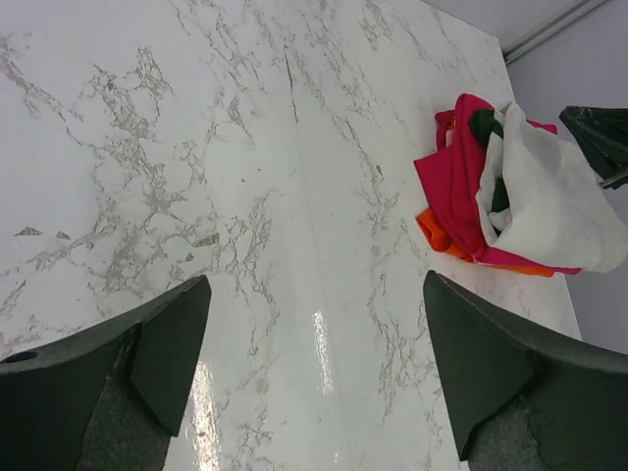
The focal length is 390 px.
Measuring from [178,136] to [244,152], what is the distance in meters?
0.064

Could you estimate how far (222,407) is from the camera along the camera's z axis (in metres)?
0.309

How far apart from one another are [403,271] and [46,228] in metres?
0.352

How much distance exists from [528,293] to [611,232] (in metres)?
0.151

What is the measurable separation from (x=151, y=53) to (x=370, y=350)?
360 millimetres

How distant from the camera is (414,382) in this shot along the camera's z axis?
16.77 inches

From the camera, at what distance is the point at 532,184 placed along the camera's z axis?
1.419 feet

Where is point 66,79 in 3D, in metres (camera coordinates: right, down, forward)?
(-0.204, -0.126, 0.305)

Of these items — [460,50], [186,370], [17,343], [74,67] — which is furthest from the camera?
[460,50]

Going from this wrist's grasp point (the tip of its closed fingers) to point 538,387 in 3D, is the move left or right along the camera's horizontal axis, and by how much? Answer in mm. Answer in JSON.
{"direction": "right", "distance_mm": 43}

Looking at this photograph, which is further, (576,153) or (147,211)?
(576,153)

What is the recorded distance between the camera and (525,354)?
78mm

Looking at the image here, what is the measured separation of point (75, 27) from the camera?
12.57 inches

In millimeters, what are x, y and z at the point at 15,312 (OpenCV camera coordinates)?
(-202, 50, 252)

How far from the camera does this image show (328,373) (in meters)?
0.370

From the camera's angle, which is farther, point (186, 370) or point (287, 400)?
point (287, 400)

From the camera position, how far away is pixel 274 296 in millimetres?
359

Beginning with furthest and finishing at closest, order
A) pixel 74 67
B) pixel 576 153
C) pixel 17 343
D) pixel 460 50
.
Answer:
pixel 460 50 > pixel 576 153 > pixel 74 67 > pixel 17 343

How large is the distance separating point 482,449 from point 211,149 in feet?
1.081

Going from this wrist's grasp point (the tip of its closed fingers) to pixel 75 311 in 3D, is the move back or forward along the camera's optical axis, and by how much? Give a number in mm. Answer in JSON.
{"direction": "forward", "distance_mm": 121}

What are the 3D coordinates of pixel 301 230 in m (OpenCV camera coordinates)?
(-0.019, -0.007, 0.394)

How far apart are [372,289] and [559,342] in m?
0.339

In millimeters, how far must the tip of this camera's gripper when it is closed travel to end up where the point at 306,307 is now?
231

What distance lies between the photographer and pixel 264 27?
1.423 ft

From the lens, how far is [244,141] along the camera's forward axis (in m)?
0.382

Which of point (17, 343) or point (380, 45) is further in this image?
point (380, 45)

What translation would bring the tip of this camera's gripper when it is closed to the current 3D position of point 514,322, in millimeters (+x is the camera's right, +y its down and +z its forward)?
(53, 4, -48)
